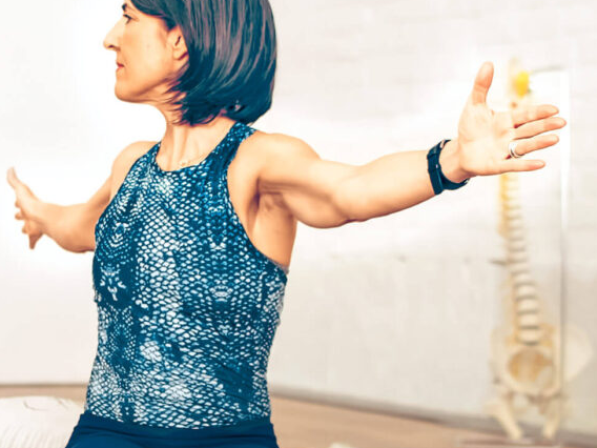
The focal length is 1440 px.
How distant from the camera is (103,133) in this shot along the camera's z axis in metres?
5.09

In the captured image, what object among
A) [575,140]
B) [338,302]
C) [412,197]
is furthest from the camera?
[338,302]

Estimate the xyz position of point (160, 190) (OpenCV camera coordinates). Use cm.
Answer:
(-19, -5, 200)

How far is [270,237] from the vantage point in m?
1.99

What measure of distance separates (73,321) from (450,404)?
1466 mm

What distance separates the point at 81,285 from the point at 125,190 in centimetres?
303

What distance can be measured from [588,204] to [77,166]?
6.38 feet

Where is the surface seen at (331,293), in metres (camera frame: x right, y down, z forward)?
(0.11, 0.24, 4.89)

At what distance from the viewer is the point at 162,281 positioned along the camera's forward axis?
1952mm

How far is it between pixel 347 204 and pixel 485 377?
243 cm

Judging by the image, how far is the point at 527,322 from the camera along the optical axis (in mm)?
3787

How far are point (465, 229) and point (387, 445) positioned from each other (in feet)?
2.91

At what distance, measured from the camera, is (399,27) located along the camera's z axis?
4.63 metres

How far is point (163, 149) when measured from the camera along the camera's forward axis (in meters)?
2.08

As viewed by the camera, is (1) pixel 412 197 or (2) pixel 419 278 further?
(2) pixel 419 278

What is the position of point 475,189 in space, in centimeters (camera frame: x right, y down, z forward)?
(52, -10, 425)

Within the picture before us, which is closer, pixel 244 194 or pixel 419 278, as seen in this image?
pixel 244 194

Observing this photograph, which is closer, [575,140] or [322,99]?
[575,140]

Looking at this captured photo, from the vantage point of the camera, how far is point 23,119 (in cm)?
500

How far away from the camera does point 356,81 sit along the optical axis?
4.80 metres

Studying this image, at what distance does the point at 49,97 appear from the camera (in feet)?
16.5

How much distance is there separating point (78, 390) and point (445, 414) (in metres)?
1.28

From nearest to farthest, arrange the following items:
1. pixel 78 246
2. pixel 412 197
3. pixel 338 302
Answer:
pixel 412 197, pixel 78 246, pixel 338 302
